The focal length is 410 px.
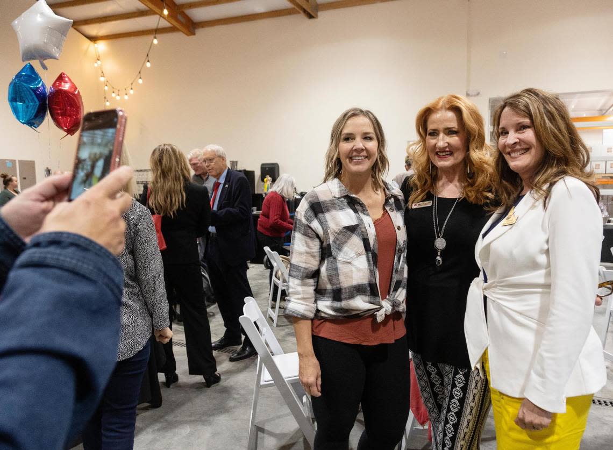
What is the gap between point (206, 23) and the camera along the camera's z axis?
8.67m

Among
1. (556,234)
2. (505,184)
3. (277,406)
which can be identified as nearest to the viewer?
(556,234)

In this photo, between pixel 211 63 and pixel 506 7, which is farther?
pixel 211 63

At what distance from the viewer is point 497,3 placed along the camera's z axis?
695 cm

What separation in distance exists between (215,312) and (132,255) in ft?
10.7

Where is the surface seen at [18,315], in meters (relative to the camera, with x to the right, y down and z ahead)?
(-0.24, 0.08, 0.34)

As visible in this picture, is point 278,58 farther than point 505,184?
Yes

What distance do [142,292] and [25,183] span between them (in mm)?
7343

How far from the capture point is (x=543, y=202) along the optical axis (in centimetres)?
113

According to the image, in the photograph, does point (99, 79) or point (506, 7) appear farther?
point (99, 79)

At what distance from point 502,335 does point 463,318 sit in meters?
0.24

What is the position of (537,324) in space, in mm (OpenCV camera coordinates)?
(639, 275, 1125)

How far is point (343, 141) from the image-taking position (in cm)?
154

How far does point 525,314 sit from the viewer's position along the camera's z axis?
1144mm

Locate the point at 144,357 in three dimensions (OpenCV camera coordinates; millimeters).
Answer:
(-651, 531, 1633)

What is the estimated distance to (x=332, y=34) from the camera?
793 centimetres

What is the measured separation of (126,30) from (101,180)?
1041cm

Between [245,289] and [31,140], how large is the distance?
6.61 meters

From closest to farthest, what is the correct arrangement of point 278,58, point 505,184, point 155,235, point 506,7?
point 505,184
point 155,235
point 506,7
point 278,58

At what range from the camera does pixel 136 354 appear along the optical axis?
1591 millimetres

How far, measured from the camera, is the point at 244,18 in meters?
8.43

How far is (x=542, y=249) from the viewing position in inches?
43.5

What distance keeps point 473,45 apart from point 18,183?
27.7 feet
